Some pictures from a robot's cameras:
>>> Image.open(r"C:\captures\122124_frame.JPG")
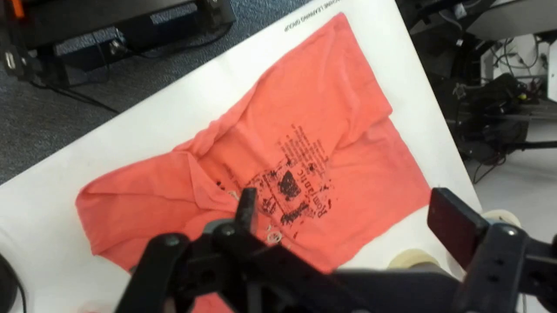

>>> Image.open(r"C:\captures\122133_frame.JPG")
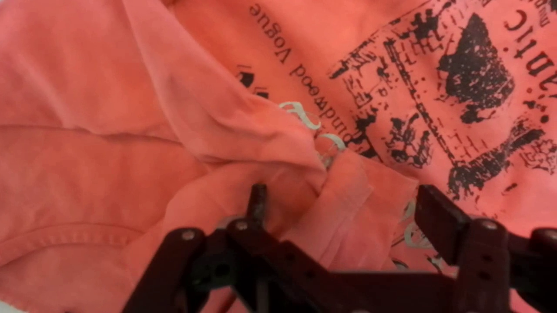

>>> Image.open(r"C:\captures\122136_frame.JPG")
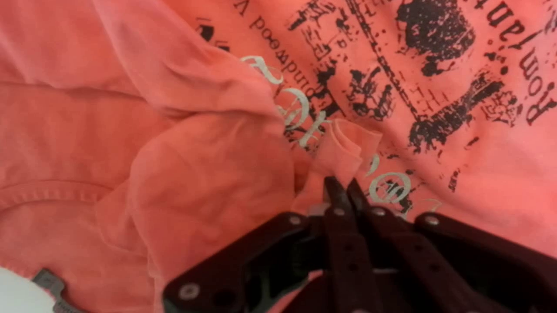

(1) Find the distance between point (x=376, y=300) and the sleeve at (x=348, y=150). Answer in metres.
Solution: 0.103
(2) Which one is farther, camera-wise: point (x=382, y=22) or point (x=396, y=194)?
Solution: point (x=396, y=194)
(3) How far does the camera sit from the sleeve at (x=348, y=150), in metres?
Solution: 0.169
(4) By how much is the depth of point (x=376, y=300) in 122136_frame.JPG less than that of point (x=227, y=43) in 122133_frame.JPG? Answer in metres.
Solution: 0.085
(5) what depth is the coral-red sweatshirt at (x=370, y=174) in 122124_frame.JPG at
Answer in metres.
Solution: 0.587
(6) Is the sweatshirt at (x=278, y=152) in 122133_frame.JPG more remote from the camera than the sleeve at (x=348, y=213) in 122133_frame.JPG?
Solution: Nope.
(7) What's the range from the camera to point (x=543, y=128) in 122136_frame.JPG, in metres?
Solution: 0.187
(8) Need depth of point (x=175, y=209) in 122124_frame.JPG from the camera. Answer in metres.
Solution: 0.513
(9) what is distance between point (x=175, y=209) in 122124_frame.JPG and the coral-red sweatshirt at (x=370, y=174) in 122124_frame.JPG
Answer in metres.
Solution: 0.346
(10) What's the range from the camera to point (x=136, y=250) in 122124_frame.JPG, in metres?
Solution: 0.511
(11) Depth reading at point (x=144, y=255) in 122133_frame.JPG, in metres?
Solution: 0.187
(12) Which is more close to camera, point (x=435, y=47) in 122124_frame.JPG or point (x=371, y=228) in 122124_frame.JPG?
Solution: point (x=371, y=228) in 122124_frame.JPG
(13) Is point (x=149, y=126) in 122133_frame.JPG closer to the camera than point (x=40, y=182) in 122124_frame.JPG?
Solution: Yep.
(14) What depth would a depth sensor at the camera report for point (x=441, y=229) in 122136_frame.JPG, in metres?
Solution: 0.114
